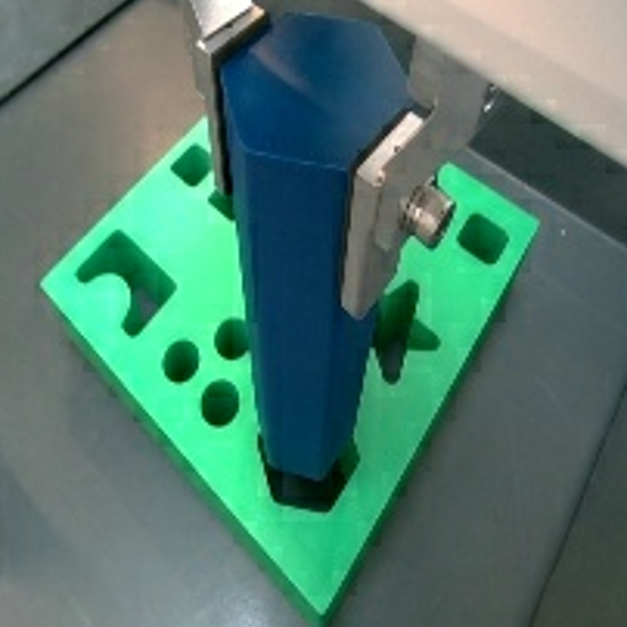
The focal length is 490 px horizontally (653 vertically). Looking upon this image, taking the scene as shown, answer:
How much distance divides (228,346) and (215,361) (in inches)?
1.11

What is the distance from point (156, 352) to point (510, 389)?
0.229 m

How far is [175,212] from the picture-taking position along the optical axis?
12.84 inches

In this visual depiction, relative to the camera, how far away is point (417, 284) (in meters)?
0.305

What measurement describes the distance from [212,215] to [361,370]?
0.175 meters

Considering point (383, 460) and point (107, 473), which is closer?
point (383, 460)

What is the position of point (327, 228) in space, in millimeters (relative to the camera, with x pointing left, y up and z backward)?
(-3, 16, -125)

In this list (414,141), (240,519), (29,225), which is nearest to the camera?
(414,141)

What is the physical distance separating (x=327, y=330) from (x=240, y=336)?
15.9cm

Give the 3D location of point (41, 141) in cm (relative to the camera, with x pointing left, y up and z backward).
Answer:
(25.0, 12.0, -42.7)

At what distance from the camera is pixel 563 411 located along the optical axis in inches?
12.78

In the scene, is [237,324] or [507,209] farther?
[507,209]

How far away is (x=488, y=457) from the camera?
310mm

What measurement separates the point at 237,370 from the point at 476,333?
0.140 meters

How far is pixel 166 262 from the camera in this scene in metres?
0.308

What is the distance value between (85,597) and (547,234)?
374 mm

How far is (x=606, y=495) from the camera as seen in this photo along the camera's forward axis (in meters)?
0.284

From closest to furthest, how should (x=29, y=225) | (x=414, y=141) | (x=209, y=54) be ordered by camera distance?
(x=414, y=141), (x=209, y=54), (x=29, y=225)

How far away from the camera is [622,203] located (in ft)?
1.215

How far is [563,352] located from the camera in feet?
1.127

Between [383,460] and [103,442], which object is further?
[103,442]

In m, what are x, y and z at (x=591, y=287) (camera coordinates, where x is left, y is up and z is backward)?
(-0.201, 0.014, -0.367)

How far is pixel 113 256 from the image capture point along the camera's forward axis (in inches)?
12.90
